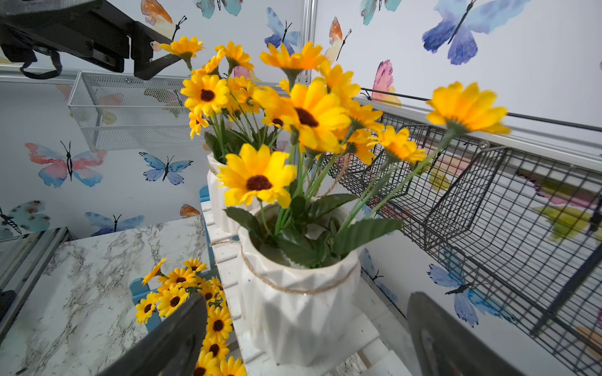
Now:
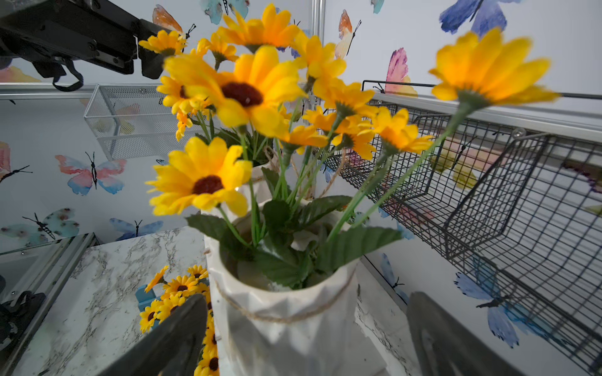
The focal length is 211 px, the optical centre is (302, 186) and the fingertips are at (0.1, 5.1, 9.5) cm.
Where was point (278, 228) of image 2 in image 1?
[294, 220]
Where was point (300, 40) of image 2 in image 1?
[323, 66]
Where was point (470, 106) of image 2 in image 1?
[455, 132]
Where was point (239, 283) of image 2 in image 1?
[273, 263]
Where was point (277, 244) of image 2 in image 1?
[295, 233]
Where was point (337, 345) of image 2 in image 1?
[345, 315]
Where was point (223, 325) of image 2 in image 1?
[250, 302]
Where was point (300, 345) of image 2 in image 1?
[320, 312]
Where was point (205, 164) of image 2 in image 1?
[254, 166]
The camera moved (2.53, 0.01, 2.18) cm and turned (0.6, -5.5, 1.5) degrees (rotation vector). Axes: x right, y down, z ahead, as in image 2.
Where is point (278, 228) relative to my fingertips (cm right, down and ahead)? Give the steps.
Match in image 1: (294, 220)
Lens distortion: small
With the camera's turn undone = (294, 220) rotated by (-0.6, 5.5, -1.5) degrees = (315, 222)
Disparity in x = 315 - 278 = 37 px
Pixels from centre = 315 - 302 = 13 px
Depth = (focal length * move right - pixels from centre * move ahead) / disparity = (211 * 2.53 - 13 * 2.18) / 37 = (533.83 - 28.34) / 37 = 505.49 / 37 = 13.7 cm
Right of the camera ~ -1.5 cm
Down from the camera ~ 2.5 cm
Offset = (right, down, depth) - fingertips = (-1.5, 2.5, 13.7) - (0.1, 5.1, 9.5) = (-1.6, -2.6, 4.2) cm
Between the fingers? no
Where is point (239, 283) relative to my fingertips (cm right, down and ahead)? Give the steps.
Match in image 1: (273, 263)
Lens distortion: small
With the camera's turn undone = (273, 263) rotated by (-0.6, 5.5, -1.5) degrees = (295, 265)
Disparity in x = 295 - 239 = 56 px
Pixels from centre = 295 - 302 = -7 px
Depth = (focal length * move right - pixels from centre * move ahead) / disparity = (211 * 2.53 - (-7) * 2.18) / 56 = (533.83 - (-15.26)) / 56 = 549.09 / 56 = 9.8 cm
Right of the camera ~ -2.9 cm
Down from the camera ~ 4.2 cm
Offset = (right, down, depth) - fingertips = (-2.9, 4.2, 9.8) - (0.1, 5.1, 9.5) = (-3.0, -0.9, 0.3) cm
Between the fingers? maybe
